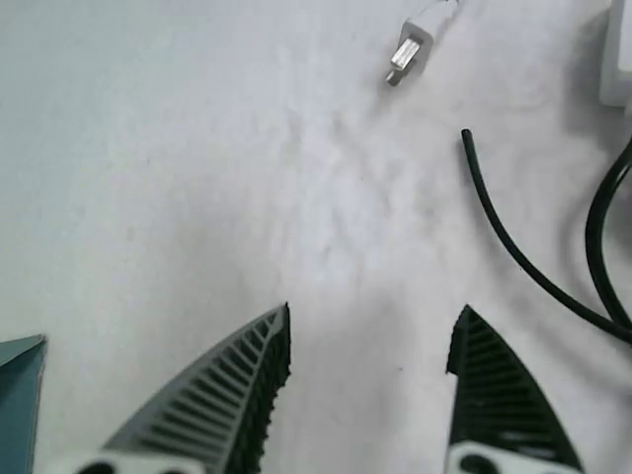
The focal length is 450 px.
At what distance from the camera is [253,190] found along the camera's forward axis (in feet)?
0.572

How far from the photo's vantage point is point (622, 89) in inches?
5.33

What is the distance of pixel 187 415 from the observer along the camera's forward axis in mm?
84

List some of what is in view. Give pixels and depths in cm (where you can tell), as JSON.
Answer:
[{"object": "black cable", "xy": [510, 244]}, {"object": "white plug", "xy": [410, 47], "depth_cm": 15.3}]

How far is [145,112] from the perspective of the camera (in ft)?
0.661

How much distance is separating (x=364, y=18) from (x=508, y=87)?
6.3 cm

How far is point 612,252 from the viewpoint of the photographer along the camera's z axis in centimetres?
13.3

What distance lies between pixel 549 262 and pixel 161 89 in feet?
0.556

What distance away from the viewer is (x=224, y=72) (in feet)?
0.635

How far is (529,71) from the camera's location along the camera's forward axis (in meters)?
0.153

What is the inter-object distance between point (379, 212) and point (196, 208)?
0.074 m

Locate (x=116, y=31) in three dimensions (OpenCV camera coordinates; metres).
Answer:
(-0.093, -0.098, 0.220)

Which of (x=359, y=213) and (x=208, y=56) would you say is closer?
(x=359, y=213)

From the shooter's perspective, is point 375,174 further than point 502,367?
Yes

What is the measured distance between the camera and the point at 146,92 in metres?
0.204

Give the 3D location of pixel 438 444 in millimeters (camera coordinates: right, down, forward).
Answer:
(39, 63, 134)

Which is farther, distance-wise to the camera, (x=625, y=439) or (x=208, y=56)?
(x=208, y=56)
